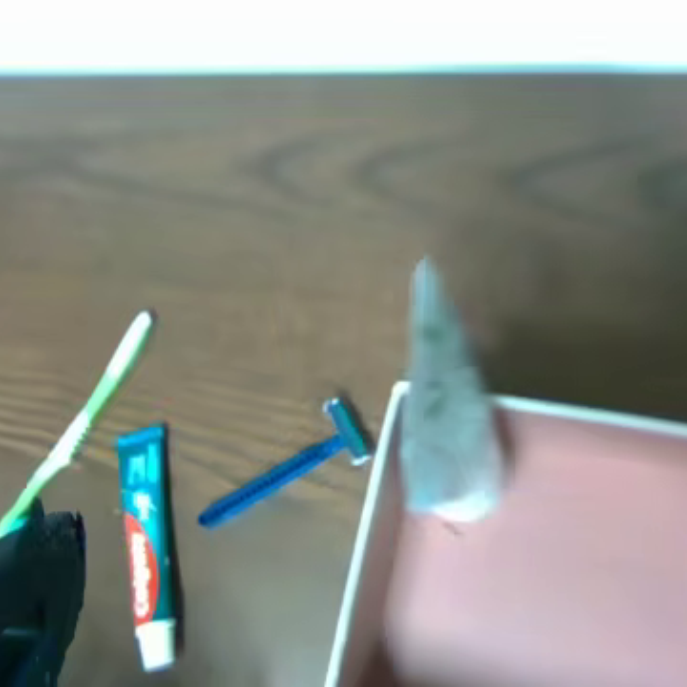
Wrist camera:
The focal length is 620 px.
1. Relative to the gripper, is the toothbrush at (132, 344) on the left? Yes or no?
Yes
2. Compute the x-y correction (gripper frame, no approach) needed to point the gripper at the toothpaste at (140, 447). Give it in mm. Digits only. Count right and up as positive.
(-166, -164)
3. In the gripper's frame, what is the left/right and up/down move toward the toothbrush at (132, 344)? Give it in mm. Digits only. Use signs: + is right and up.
(-185, -116)
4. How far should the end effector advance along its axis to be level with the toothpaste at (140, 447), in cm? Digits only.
27.1
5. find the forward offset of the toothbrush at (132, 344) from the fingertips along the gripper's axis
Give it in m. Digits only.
0.329
